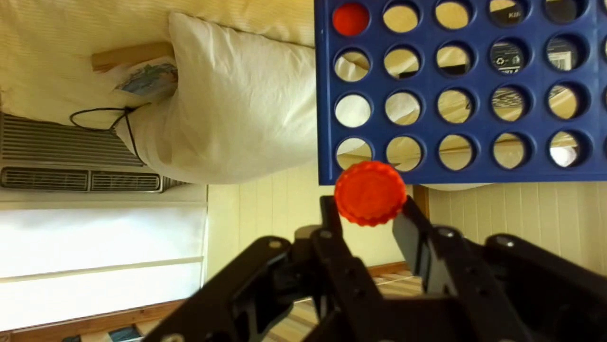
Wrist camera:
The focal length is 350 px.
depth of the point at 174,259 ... 1.28 metres.
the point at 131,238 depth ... 1.20 metres.
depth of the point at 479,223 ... 1.86 metres.
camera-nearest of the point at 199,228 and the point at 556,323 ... The point at 556,323.
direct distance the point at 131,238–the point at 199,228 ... 0.24 metres.
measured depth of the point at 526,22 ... 0.24 metres.
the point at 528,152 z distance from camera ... 0.23 metres.
